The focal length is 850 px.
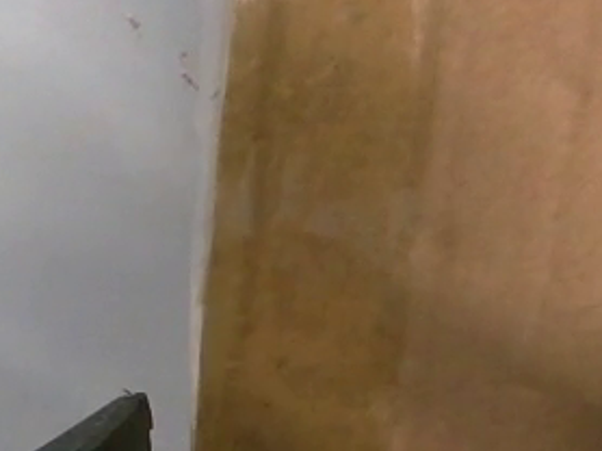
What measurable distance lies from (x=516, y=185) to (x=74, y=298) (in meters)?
0.125

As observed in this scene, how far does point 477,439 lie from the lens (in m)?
0.091

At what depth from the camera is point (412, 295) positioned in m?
0.089

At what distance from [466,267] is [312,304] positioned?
1.7cm

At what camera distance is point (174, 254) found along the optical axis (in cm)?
18.4

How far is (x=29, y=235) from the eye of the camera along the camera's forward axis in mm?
187

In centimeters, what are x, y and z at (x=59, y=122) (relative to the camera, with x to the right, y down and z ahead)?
(-5.0, -2.1, 18.3)

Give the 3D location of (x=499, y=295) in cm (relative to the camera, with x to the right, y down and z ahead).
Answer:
(2.1, 0.8, 8.9)

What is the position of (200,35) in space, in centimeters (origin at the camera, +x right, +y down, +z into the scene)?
(-2.0, -3.8, 17.7)

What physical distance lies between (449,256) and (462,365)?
1.2cm

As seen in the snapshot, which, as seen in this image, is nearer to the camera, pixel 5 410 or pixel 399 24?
pixel 399 24

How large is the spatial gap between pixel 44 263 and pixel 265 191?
112mm

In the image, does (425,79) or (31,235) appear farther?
(31,235)

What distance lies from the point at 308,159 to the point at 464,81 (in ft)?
0.058

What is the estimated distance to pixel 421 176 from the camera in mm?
88

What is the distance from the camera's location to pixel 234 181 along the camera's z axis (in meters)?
0.090

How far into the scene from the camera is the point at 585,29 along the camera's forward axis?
0.085m

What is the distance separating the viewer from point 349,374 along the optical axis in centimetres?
9.1

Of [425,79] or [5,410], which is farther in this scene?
[5,410]

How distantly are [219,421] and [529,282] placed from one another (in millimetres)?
37

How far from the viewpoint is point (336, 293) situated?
0.090 meters
